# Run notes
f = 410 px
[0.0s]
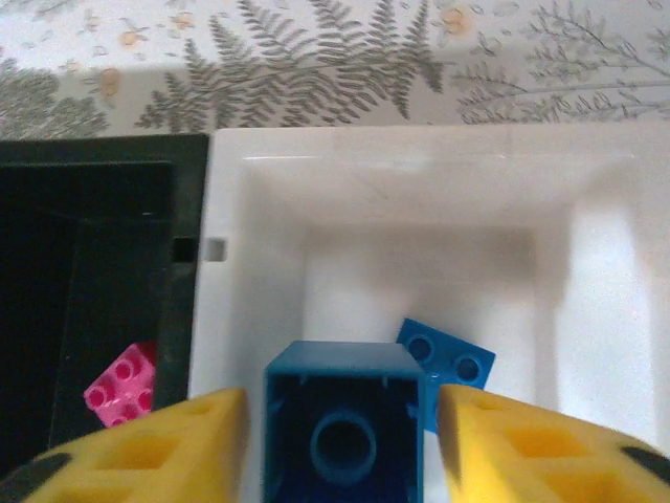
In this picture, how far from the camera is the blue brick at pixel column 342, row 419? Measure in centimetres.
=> 8.7 cm
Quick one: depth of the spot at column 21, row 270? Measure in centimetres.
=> 17.0 cm
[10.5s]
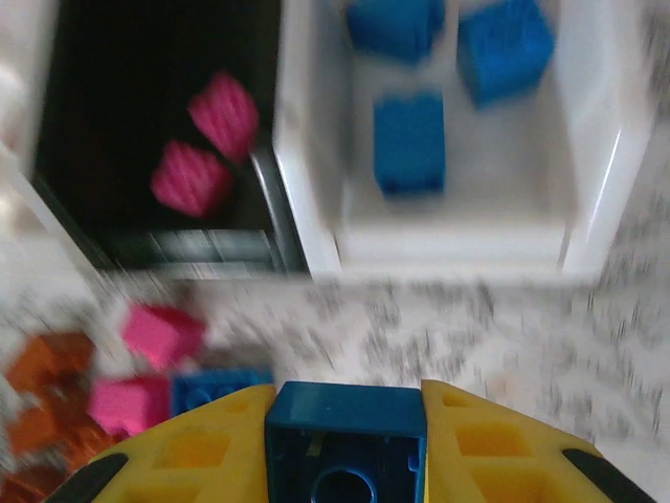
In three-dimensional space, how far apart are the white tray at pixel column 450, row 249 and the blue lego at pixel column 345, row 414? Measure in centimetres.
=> 10.2 cm
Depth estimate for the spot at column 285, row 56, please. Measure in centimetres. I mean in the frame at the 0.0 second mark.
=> 20.6 cm
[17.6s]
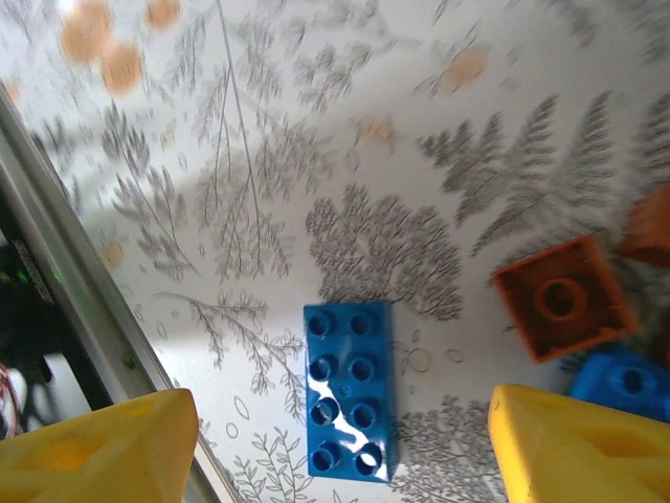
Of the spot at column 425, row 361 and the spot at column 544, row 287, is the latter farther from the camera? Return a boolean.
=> false
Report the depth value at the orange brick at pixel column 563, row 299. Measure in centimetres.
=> 13.0 cm
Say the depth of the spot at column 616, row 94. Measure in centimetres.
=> 14.9 cm
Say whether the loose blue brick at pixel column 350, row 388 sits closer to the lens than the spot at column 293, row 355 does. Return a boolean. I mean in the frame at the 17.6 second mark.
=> true
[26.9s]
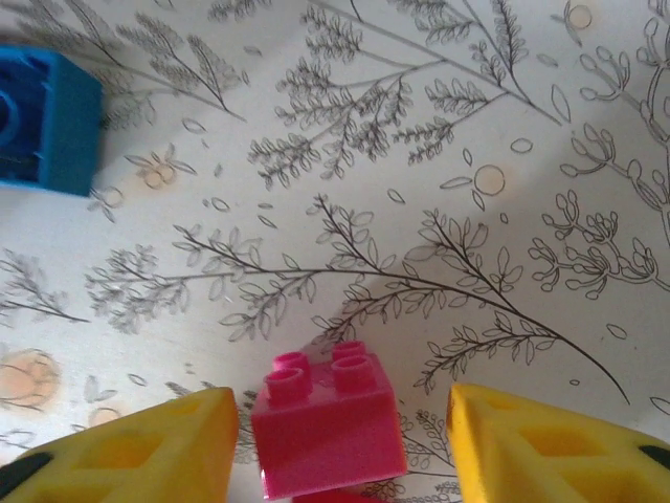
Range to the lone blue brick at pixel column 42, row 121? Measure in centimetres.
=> 9.8 cm
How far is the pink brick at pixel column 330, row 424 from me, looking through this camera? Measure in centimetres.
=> 8.5 cm
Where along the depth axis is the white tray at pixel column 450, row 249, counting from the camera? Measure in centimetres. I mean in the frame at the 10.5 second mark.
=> 16.6 cm
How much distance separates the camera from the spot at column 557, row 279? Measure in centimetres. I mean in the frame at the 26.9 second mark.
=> 12.0 cm
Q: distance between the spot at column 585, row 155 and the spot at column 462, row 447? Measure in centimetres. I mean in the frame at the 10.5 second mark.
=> 12.4 cm
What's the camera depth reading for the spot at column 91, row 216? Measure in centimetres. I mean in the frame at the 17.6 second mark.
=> 22.2 cm
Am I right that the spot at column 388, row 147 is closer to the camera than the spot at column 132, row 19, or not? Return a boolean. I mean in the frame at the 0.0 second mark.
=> true
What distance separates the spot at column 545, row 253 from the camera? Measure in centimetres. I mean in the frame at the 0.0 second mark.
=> 15.9 cm
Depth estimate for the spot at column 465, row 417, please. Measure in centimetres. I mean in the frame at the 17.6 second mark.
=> 15.4 cm
